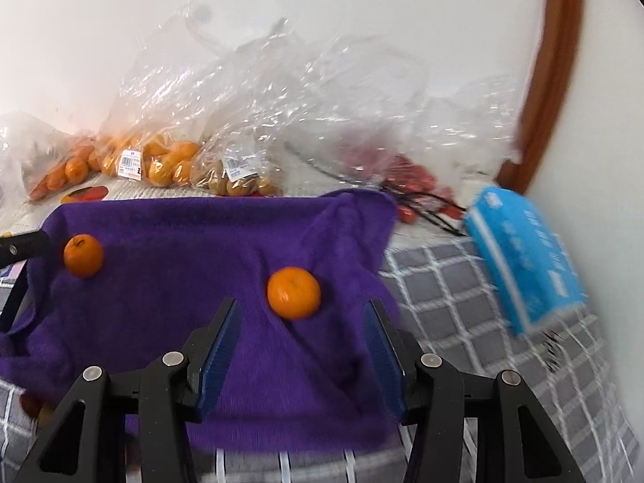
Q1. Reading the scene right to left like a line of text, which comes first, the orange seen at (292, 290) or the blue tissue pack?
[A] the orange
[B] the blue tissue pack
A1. [B] the blue tissue pack

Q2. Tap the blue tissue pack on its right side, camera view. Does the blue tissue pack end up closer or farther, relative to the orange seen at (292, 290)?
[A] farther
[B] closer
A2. [B] closer

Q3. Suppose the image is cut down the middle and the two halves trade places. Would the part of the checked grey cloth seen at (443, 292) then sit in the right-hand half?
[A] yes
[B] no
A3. [B] no

